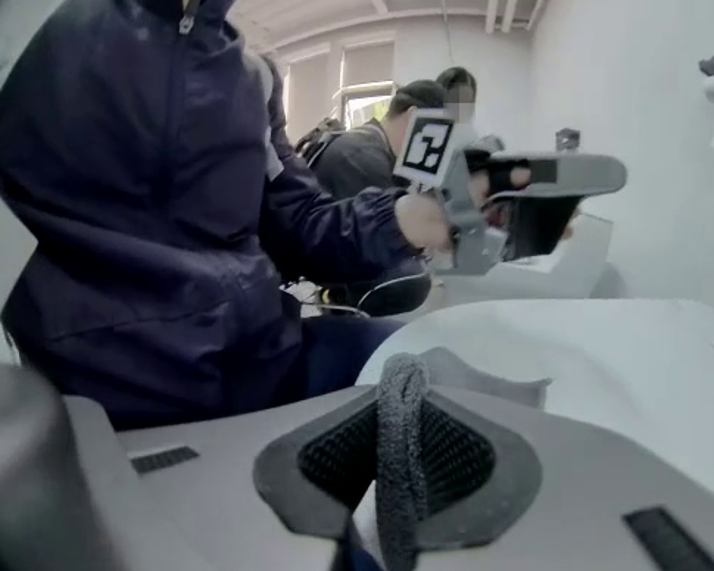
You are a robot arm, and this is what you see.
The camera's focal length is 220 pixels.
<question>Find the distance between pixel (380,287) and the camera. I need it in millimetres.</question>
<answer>662 millimetres</answer>
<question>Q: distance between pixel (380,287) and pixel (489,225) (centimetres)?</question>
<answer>48.8 centimetres</answer>
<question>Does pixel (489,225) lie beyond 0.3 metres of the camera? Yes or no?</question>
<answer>no</answer>
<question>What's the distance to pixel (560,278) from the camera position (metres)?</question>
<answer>0.601 metres</answer>
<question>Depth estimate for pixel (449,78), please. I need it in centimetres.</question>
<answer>74.3 centimetres</answer>
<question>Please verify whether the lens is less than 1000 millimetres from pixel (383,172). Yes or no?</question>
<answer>yes</answer>
